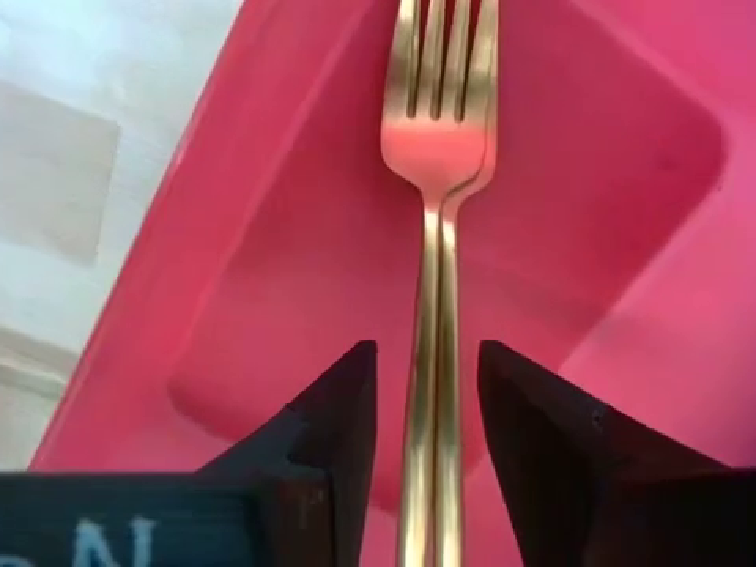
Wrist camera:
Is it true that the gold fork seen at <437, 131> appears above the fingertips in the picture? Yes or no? Yes.
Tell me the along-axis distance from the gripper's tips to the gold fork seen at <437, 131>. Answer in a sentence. Counting only the direction the gripper points, the gold fork seen at <437, 131> is ahead of the jaw tips by 1.4 inches.
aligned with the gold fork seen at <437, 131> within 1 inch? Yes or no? No
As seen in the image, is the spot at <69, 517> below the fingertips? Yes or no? Yes.
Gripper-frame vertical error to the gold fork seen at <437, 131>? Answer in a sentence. The gripper's vertical error to the gold fork seen at <437, 131>, expressed in its own frame, is 1.8 inches up.
